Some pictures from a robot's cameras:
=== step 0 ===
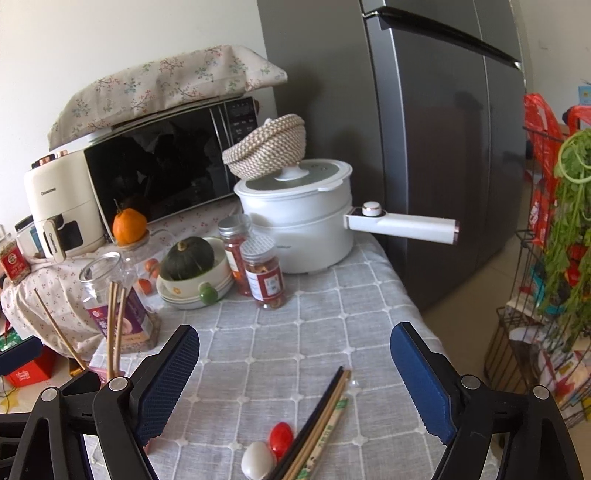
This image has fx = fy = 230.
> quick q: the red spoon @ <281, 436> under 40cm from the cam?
Yes
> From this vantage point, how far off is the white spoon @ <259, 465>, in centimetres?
22.5cm
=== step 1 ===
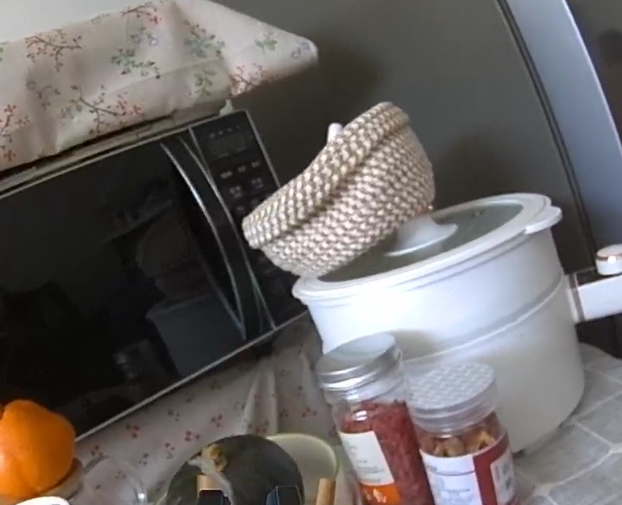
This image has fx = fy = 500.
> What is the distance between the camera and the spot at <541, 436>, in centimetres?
44.2cm
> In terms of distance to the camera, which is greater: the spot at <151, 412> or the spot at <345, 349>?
The spot at <151, 412>
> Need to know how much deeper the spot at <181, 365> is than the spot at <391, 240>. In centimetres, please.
8.7cm
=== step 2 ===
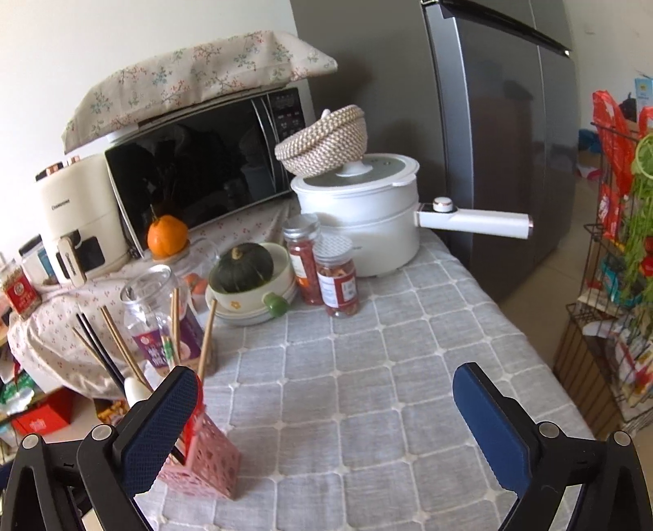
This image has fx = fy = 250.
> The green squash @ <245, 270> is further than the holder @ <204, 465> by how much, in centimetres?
25.4cm
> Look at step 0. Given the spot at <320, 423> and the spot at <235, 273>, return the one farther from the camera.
The spot at <235, 273>
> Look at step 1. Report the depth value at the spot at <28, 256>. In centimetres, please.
51.4cm
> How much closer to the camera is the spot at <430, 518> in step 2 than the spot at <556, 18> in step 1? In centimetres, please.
33.1cm
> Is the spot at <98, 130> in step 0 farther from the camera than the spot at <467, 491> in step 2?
Yes
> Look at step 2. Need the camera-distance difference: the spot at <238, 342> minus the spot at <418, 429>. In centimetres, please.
17.5cm
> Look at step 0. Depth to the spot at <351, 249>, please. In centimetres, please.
59.3cm
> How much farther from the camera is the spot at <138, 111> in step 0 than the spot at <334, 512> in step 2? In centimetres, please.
25.6cm
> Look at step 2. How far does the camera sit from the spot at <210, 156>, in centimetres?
57.7cm
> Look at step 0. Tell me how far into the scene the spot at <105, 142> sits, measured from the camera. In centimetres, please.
49.1cm
